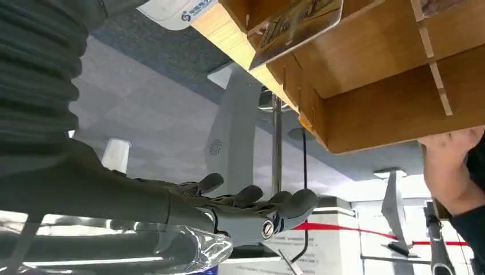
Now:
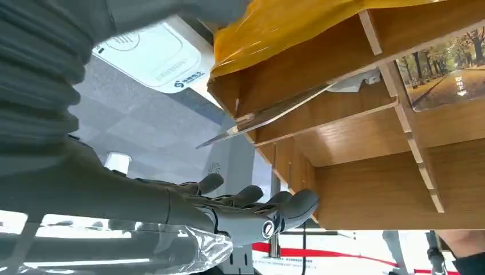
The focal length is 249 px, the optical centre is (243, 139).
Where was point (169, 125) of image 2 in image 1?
[168, 107]
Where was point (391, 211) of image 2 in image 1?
[400, 124]
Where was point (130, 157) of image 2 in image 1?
[130, 142]
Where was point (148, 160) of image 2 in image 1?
[149, 145]
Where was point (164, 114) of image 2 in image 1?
[162, 95]
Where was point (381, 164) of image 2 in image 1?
[389, 84]
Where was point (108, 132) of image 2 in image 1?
[107, 116]
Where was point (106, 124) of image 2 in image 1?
[104, 109]
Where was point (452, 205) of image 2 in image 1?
[461, 106]
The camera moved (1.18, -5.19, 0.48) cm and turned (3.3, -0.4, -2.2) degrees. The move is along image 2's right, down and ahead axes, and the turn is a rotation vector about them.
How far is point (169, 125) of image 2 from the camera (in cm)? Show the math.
Match in image 1: (168, 107)
Lens distortion: small
Without the rotation = (168, 107) rotated by (-3.3, 0.4, 2.2) degrees = (171, 119)
Disparity in y = 119 - 125 = -6 px, too small to triangulate
Depth by eye ~ 193.0 cm
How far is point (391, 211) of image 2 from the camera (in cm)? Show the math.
Match in image 1: (400, 124)
Lens distortion: small
Without the rotation = (400, 124) rotated by (-3.3, 0.4, 2.2) degrees = (402, 144)
Disparity in y = 144 - 211 = -67 px
Pixels from centre = 144 - 139 = 5 px
Depth = (focal length * move down - pixels from centre * move ahead) / disparity = (249 * (-5.19) - 5 * 0.48) / (-67) = (-1292.31 - 2.4) / (-67) = -1294.71 / (-67) = 19.3 cm
